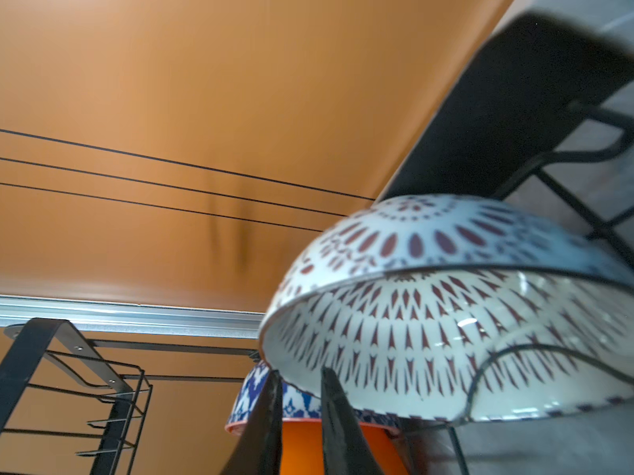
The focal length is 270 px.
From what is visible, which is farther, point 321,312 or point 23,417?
point 23,417

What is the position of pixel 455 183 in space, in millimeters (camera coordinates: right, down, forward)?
(56, -21, 112)

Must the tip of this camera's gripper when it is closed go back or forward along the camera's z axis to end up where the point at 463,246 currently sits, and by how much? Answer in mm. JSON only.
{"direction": "back", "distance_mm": 41}

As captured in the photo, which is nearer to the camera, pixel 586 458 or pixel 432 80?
pixel 586 458

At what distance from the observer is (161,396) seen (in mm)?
502

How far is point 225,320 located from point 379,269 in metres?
0.595

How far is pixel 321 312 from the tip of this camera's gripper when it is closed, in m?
0.035

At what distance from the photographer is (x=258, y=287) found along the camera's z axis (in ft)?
1.627

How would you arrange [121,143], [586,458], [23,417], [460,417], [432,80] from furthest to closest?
[23,417] > [121,143] > [432,80] > [460,417] > [586,458]

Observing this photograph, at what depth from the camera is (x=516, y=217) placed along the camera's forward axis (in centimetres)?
6.3

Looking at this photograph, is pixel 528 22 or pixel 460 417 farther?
pixel 460 417

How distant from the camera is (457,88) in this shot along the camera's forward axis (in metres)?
0.083

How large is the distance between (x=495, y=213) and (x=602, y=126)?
0.077m

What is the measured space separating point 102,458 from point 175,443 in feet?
0.827

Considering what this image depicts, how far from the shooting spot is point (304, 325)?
11.6 centimetres

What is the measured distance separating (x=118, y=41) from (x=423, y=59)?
21.8 cm

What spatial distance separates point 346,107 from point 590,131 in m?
0.160

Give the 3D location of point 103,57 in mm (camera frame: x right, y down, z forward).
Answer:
(-155, -122, 180)

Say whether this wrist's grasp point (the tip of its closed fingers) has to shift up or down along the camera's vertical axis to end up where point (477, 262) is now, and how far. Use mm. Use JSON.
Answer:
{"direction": "up", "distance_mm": 44}

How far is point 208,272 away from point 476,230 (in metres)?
0.442

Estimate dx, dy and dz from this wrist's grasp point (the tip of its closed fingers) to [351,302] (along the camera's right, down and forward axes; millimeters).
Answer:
(24, -18, 40)

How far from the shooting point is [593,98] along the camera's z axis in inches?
3.47

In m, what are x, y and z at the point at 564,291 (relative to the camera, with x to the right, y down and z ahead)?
(0.080, 0.016, 0.093)

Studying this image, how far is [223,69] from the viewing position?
0.193 metres

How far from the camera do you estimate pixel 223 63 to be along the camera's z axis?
190mm

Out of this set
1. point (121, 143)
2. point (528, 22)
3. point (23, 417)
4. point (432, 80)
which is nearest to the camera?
point (528, 22)

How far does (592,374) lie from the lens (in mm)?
91
